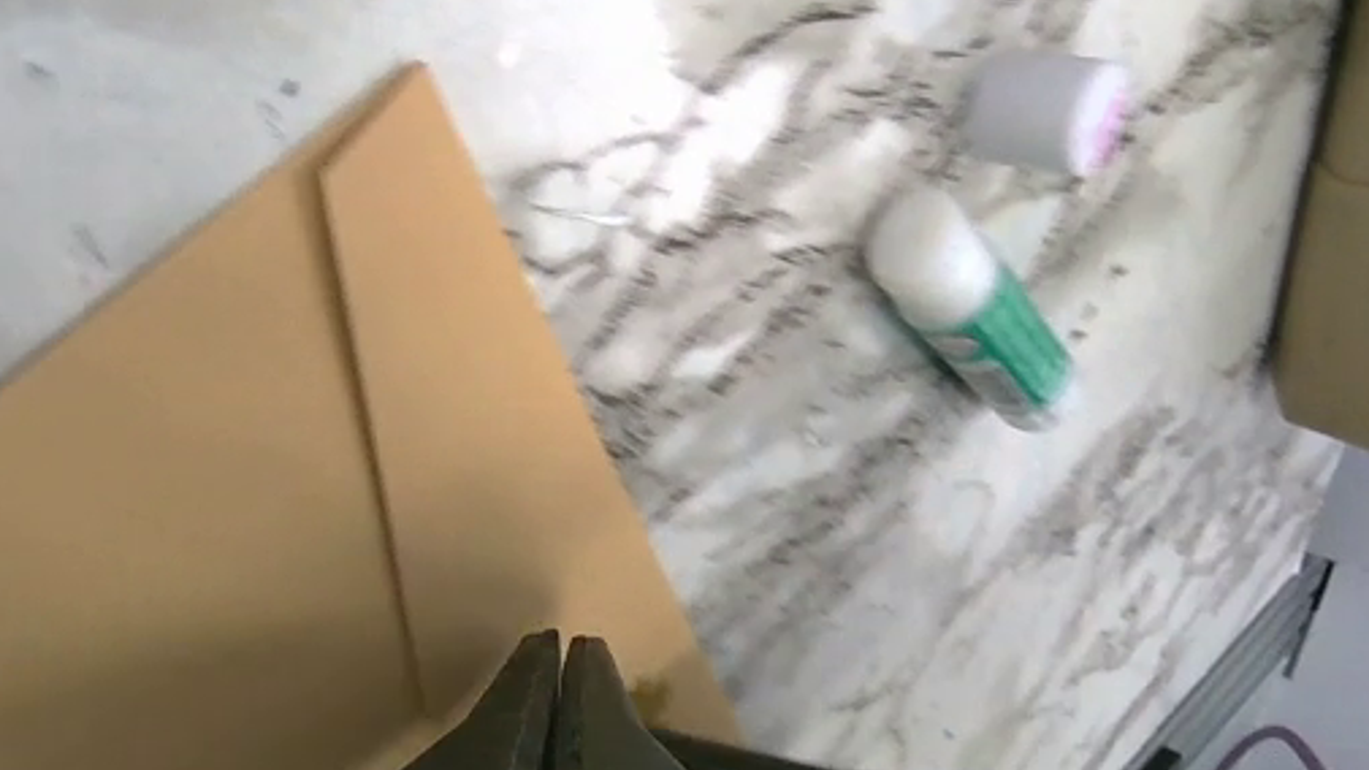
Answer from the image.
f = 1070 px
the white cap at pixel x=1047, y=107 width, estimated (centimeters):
2
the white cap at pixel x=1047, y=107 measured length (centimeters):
3
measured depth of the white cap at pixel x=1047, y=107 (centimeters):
18
